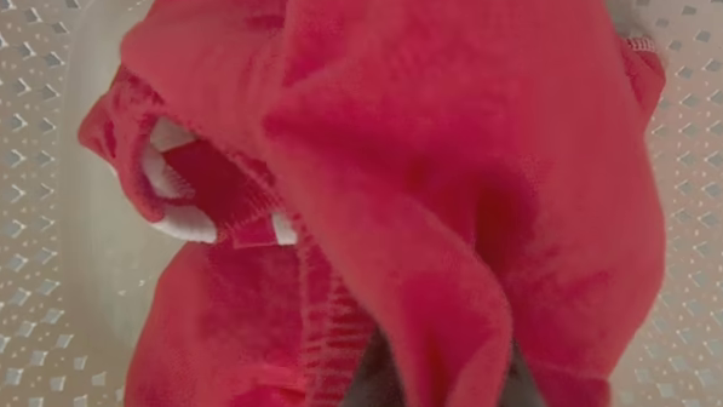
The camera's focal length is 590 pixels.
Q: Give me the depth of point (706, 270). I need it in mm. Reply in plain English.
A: In camera coordinates, point (706, 270) has a depth of 209 millimetres.
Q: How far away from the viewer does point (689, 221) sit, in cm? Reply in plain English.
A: Measured from the camera, point (689, 221) is 21.9 centimetres away.
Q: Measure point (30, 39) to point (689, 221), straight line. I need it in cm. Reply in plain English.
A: The distance from point (30, 39) to point (689, 221) is 25.0 centimetres.
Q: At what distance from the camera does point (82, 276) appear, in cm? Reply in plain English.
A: In this image, the depth of point (82, 276) is roughly 23.8 centimetres.
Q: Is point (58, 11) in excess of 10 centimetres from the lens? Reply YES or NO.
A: YES
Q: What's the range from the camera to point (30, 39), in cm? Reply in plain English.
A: Point (30, 39) lies at roughly 21.9 centimetres from the camera.
